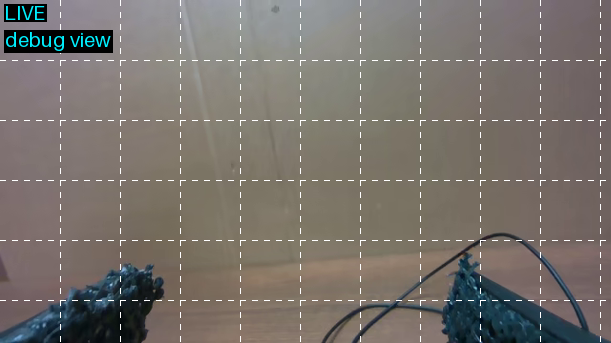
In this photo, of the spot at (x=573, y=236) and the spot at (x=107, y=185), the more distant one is the spot at (x=107, y=185).
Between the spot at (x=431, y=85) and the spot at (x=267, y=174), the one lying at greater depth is the spot at (x=267, y=174).
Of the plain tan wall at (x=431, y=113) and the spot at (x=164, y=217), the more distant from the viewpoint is the spot at (x=164, y=217).
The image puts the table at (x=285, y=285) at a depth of 596 millimeters.
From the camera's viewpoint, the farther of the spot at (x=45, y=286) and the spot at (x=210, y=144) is the spot at (x=45, y=286).
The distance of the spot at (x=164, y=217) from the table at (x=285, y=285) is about 337 millimeters.
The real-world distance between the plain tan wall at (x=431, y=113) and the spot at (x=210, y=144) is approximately 451 millimeters.
